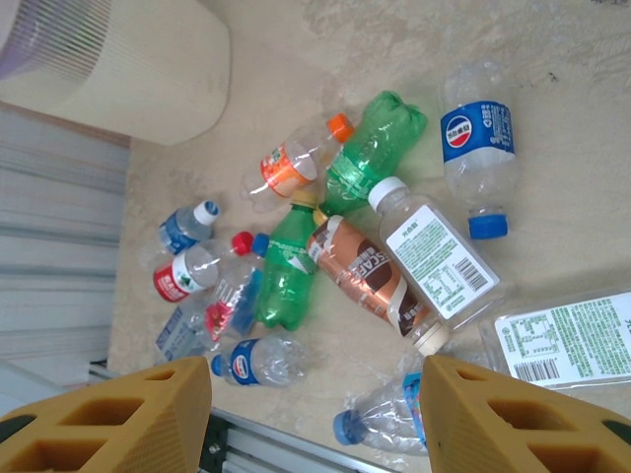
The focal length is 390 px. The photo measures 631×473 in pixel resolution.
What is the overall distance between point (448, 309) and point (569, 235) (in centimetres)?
11.8

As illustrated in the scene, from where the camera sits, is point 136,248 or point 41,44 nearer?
point 41,44

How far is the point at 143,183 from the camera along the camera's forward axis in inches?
29.29

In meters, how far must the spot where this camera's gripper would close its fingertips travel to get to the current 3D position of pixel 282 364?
0.349

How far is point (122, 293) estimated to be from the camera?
74.3cm

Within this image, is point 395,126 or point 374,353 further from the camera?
point 374,353

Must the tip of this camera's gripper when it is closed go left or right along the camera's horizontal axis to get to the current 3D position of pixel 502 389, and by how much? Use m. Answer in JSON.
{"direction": "right", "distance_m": 0.035}

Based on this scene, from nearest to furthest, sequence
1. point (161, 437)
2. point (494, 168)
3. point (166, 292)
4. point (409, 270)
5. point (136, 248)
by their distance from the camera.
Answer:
point (161, 437) < point (494, 168) < point (409, 270) < point (166, 292) < point (136, 248)

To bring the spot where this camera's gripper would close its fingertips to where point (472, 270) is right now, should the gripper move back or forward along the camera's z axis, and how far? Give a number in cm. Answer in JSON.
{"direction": "forward", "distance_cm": 23.2}

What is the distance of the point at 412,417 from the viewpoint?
1.090ft

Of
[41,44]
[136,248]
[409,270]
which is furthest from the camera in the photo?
[136,248]

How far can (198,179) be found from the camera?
641 mm

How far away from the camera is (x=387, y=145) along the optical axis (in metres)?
0.381

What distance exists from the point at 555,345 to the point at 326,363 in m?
0.241

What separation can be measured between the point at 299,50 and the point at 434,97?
0.225 metres

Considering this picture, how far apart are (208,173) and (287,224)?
24.2cm

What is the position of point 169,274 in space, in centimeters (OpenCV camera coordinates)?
(-20.0, 5.6, 53.7)

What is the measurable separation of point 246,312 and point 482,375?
435 mm

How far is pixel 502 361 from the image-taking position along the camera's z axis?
30.3 cm

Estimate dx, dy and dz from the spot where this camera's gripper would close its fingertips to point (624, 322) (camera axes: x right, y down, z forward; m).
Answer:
(0.210, 0.026, 0.167)

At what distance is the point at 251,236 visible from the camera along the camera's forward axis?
1.728 feet

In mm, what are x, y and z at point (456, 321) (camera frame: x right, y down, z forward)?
(121, 74, 326)

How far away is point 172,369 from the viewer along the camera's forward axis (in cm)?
8.3

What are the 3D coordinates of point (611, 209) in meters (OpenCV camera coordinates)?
(0.238, -0.020, 0.307)

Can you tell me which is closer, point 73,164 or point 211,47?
point 211,47

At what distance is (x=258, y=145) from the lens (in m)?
0.564

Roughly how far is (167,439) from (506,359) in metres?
0.297
